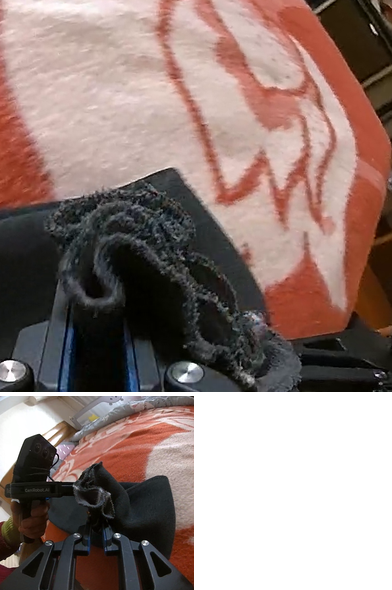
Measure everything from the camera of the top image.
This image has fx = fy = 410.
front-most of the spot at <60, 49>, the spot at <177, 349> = the spot at <177, 349>
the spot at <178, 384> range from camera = 0.079 m
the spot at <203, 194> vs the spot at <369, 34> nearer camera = the spot at <203, 194>
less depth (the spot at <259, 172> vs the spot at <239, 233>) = the spot at <239, 233>
